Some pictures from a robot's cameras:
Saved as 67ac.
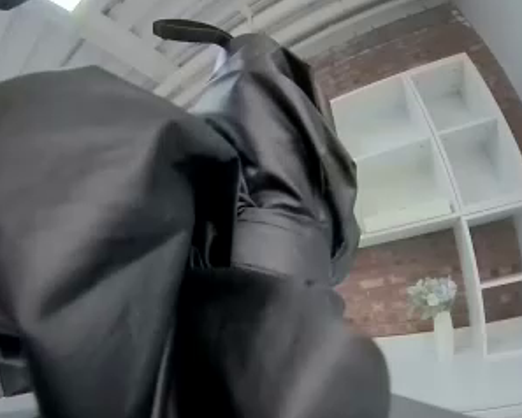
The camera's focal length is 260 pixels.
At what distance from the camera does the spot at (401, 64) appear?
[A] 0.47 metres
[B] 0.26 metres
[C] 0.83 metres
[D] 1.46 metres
[D]
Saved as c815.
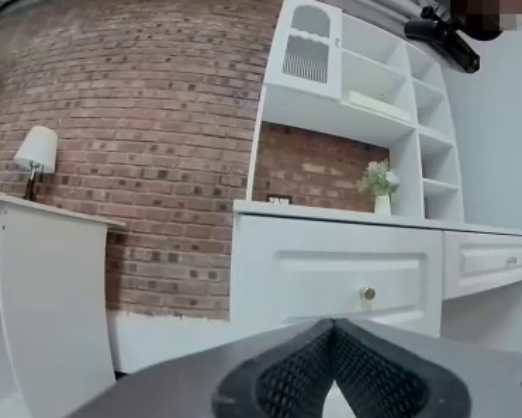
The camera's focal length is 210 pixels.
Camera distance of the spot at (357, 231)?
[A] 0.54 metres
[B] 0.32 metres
[B]
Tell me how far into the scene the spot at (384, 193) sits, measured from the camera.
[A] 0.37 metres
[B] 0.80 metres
[B]
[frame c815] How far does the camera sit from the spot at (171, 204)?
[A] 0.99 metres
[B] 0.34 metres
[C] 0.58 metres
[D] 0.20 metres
[A]
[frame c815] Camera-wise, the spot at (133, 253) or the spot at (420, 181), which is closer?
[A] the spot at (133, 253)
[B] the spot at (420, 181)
[B]
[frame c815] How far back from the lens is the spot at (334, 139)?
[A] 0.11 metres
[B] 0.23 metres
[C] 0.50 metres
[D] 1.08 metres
[D]
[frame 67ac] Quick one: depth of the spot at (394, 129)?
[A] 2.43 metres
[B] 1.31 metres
[B]
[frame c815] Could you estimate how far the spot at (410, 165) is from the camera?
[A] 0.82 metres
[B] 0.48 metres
[A]
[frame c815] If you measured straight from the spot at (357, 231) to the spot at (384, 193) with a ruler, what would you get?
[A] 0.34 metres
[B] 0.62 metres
[B]
